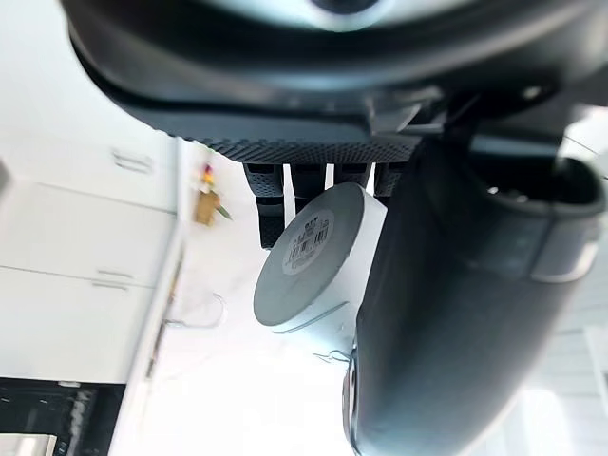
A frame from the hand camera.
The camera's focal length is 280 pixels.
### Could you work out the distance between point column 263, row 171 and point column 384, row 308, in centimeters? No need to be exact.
10

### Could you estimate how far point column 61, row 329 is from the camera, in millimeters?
1140

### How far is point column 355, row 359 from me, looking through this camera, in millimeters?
89

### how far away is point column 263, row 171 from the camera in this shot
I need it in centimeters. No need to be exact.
14

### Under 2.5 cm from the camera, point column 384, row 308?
No

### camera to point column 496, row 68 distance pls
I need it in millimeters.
44

